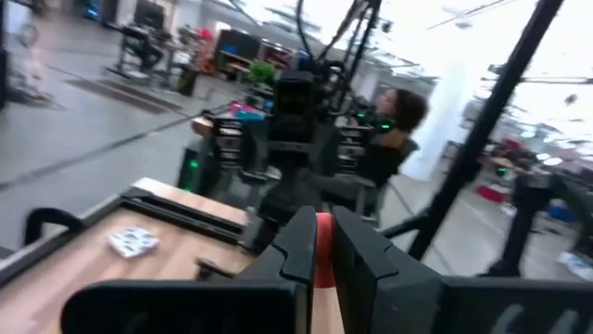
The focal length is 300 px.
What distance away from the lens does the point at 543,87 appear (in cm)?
459.7

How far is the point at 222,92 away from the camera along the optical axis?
5.35 metres

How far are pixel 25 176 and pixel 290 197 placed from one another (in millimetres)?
2284

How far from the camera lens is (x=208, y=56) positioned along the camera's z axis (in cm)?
519.2

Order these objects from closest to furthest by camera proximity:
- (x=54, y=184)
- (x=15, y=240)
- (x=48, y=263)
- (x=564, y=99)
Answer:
(x=48, y=263)
(x=15, y=240)
(x=54, y=184)
(x=564, y=99)

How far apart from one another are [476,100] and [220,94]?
433.6 cm

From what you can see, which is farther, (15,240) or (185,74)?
(185,74)

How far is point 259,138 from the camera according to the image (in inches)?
14.36

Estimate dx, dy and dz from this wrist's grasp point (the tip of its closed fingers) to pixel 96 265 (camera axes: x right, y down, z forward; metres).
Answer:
(-0.379, 0.158, 0.435)

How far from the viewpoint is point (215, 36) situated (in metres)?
5.11

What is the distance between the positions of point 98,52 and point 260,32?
10.091ft

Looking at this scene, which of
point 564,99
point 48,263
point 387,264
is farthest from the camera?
point 564,99

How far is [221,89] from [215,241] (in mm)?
5039

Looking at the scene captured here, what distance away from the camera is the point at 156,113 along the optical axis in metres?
4.20

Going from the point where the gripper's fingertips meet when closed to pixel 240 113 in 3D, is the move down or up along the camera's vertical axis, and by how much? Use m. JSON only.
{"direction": "up", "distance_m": 0.408}

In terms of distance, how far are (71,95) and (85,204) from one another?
8.326ft

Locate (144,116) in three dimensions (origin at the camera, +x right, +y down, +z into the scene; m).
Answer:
(-2.037, -0.697, 3.939)

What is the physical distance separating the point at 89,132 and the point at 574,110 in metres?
6.47

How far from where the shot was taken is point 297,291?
0.119 ft

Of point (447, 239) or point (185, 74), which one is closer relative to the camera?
point (447, 239)

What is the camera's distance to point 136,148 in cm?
301.5

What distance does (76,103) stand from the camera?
11.573ft

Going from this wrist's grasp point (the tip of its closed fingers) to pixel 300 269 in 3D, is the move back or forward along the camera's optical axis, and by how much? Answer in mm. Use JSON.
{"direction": "back", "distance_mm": 47}

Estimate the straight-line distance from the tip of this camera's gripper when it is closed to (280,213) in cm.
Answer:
61.4

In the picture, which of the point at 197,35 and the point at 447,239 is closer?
the point at 447,239

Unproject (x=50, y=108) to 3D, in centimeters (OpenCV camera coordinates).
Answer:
(-265.9, -65.6, 318.2)

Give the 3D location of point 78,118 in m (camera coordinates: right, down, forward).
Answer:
(-2.355, -0.545, 3.177)
